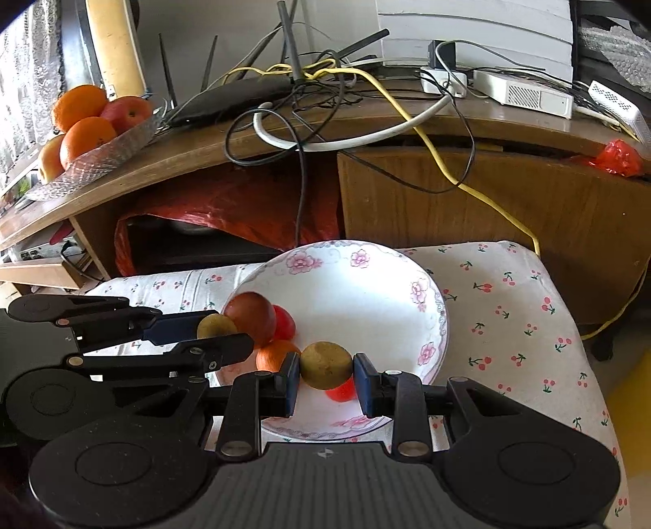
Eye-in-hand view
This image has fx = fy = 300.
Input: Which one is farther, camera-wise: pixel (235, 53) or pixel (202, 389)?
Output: Pixel (235, 53).
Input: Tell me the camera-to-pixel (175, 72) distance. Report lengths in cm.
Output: 46.8 cm.
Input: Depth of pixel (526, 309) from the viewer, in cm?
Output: 22.5 cm.
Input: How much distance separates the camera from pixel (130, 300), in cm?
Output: 31.9 cm.
